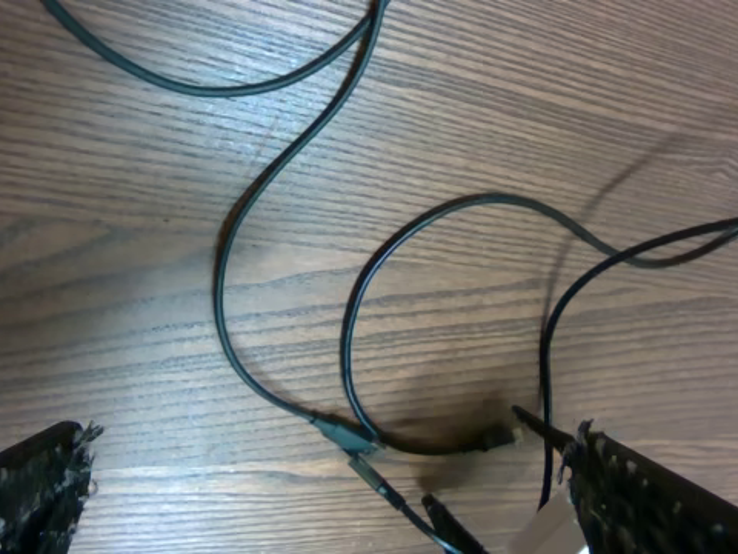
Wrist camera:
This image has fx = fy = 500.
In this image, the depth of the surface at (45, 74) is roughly 0.175 metres.
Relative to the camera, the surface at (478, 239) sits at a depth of 0.275 metres.
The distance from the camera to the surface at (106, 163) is 0.192 metres.
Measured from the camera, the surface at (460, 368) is 0.299 metres away.
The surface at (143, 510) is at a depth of 0.246 metres.
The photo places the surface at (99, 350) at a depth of 0.213 metres.
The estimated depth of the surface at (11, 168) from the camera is 0.179 metres.
